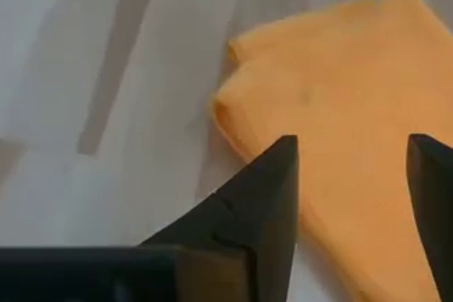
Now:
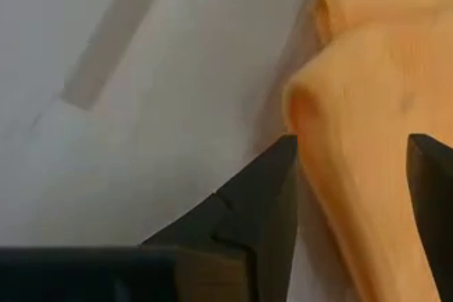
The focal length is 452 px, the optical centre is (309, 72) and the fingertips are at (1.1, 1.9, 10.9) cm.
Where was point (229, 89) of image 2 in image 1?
[181, 118]
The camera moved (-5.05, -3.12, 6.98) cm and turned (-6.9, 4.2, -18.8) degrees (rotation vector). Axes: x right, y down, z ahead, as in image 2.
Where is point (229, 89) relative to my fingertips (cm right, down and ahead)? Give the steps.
In image 1: (181, 118)
Lens distortion: small
With the camera's turn undone = (181, 118) rotated by (6.9, -4.2, 18.8) degrees = (146, 15)
Disparity in x = 146 - 229 = -83 px
Pixels from centre = 146 - 309 = -163 px
Depth = (focal length · move right - pixels from centre · move ahead) / disparity = (452 · (-5.05) - (-163) · 6.98) / (-83) = (-2282.6 - (-1137.74)) / (-83) = -1144.86 / (-83) = 13.8 cm
Right of the camera = (x - centre x) · depth / focal length = (229 - 309) · 13.8 / 452 = -2.4 cm
Down from the camera = (y - centre y) · depth / focal length = (89 - 72) · 13.8 / 452 = 0.5 cm
From the fingertips = (right, down, depth) - fingertips = (-2.4, 0.5, 13.8) - (1.1, 1.9, 10.9) = (-3.5, -1.4, 2.9) cm
Between the fingers? no
